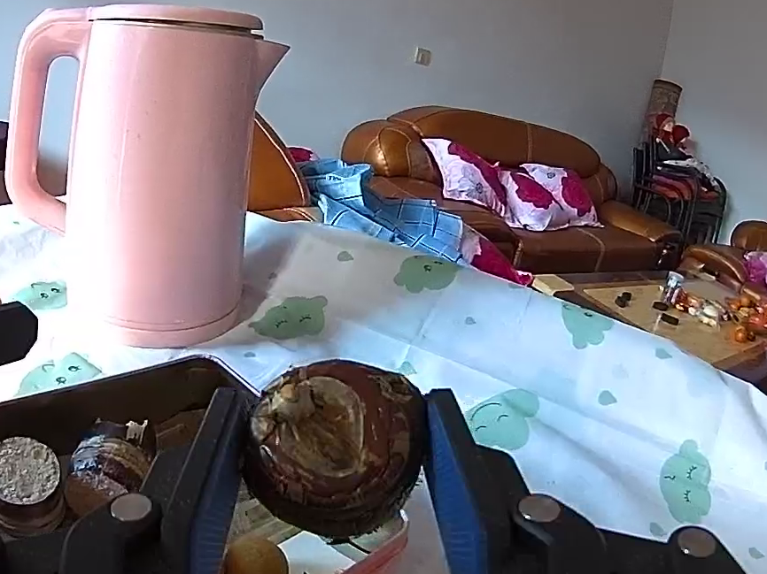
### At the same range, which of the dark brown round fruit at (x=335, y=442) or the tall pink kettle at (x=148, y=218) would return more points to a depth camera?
The tall pink kettle

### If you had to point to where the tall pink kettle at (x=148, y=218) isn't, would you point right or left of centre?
Right

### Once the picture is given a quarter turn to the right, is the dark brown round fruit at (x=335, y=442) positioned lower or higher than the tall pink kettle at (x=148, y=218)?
Lower

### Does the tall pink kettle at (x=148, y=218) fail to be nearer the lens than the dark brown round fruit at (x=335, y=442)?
Yes

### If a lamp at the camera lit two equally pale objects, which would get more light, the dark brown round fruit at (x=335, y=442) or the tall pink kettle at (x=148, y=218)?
The dark brown round fruit

